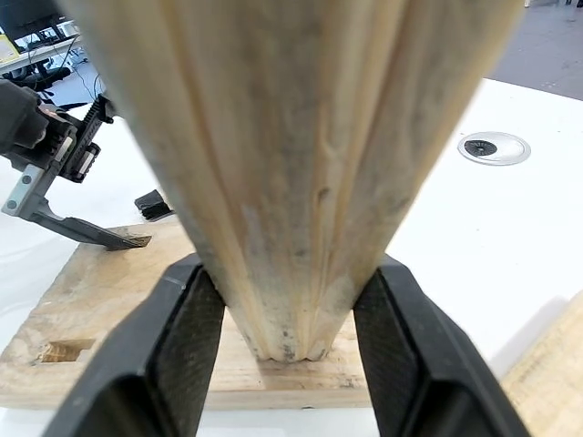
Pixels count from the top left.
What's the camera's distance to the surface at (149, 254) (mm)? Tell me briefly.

I'd say 216mm.

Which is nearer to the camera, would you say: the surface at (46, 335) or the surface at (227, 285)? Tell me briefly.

The surface at (227, 285) is nearer.

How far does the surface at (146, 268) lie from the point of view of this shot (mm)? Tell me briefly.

The depth is 206mm.

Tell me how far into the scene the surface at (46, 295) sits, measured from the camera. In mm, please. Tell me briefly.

Close to 206mm.

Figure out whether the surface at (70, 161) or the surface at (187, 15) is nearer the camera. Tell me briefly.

The surface at (187, 15) sits closer.

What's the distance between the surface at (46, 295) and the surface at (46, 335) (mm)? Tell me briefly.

About 39mm apart.

